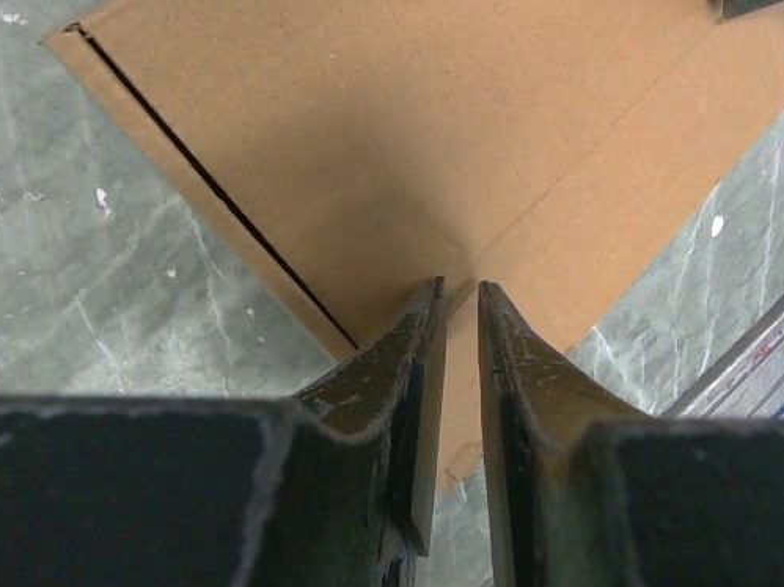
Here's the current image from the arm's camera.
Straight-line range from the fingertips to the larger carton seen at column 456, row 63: 6 cm.
